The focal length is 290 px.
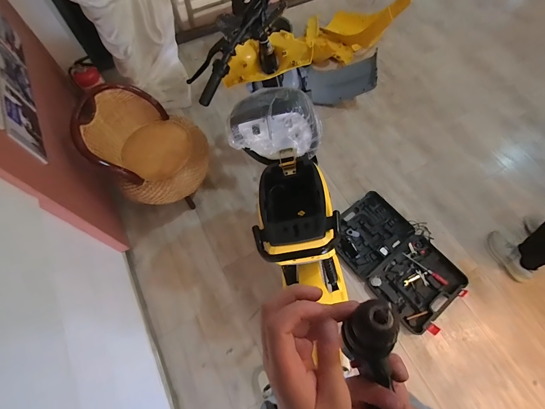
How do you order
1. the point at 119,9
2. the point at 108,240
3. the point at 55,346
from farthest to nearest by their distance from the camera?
the point at 119,9, the point at 108,240, the point at 55,346

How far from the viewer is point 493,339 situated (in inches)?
56.54

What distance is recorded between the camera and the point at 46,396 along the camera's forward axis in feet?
1.90

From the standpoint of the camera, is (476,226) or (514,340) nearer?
(514,340)

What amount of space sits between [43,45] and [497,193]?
2.62 metres

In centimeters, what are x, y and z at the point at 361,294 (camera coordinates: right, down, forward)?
(44.1, 44.8, 145.1)

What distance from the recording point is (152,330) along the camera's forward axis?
1360 mm

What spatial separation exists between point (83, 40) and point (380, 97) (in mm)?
1952

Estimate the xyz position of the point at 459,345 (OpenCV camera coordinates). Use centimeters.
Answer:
(89.9, 68.0, 141.4)

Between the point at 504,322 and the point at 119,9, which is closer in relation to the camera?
the point at 119,9

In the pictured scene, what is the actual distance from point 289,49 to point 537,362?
5.983 ft

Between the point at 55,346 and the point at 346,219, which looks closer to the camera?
the point at 55,346

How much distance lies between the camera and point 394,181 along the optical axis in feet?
5.87

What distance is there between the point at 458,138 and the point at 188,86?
184.7 centimetres

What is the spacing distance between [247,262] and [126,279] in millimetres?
571

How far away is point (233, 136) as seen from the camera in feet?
2.88

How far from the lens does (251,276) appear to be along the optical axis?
1.51 metres

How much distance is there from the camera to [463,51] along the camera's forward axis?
187.7 centimetres

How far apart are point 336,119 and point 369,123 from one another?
0.764 feet

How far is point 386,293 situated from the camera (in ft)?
4.75

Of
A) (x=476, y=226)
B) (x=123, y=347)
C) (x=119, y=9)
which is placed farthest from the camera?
(x=476, y=226)

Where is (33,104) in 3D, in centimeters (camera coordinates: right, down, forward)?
(-88.5, -36.9, 106.7)

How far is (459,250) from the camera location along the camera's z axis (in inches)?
62.33
